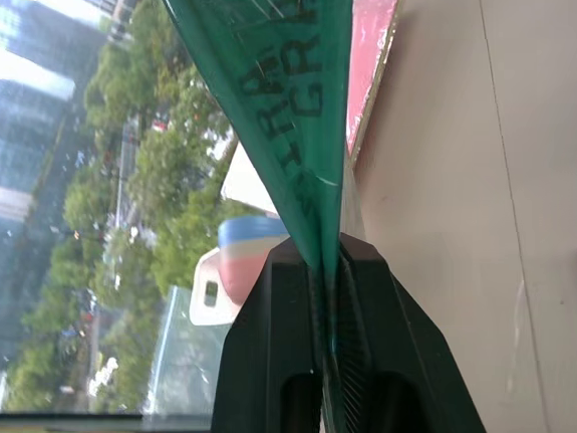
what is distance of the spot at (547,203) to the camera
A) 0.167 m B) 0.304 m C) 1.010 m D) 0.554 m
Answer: B) 0.304 m
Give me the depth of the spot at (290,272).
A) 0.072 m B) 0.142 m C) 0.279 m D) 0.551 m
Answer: A) 0.072 m
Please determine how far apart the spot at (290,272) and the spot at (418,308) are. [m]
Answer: 0.023 m
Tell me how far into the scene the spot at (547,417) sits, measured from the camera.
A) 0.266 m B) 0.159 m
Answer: A) 0.266 m
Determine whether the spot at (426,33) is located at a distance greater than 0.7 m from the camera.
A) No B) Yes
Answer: A) No
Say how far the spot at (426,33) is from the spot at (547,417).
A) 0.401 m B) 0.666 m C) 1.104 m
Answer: A) 0.401 m
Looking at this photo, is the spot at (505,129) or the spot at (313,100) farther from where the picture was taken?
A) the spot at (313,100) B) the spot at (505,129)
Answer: B) the spot at (505,129)
